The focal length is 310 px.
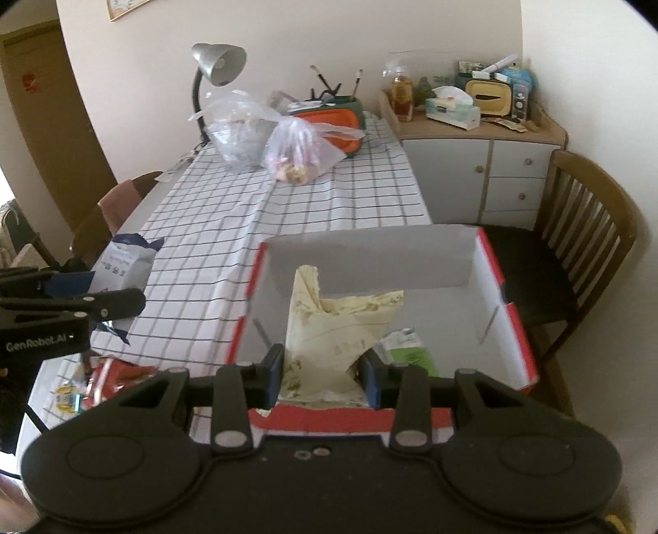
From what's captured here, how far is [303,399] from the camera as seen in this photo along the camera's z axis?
0.397 ft

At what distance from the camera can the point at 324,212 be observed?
0.589 meters

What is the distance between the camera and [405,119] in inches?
32.76

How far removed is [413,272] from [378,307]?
0.283m

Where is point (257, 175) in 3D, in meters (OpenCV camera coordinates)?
(-0.177, -0.278, 0.764)

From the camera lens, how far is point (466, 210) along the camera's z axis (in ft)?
3.070

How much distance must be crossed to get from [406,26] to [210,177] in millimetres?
851

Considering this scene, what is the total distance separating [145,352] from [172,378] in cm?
41.7

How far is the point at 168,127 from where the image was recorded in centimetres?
103.8

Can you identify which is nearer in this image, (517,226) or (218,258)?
(218,258)

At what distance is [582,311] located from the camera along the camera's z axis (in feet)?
2.114

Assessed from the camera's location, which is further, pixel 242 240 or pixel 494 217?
pixel 494 217

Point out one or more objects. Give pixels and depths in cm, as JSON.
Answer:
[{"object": "wooden chair", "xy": [584, 238], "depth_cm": 66.5}, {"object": "checked cloth", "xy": [230, 214], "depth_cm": 64.0}, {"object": "open red-edged cardboard box", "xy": [510, 325], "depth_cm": 25.0}, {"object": "cream snack bag", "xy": [333, 329], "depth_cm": 12.5}, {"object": "orange container", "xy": [333, 117], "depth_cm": 65.0}, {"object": "desk lamp", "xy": [216, 66], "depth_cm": 65.2}]

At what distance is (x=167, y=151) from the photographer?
111.7 cm

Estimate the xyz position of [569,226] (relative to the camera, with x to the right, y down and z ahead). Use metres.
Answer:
(0.786, -0.170, 0.737)

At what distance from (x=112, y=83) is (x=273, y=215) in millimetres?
1078

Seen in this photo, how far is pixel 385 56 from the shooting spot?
2.790ft

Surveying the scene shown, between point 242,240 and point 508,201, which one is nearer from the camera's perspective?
point 242,240
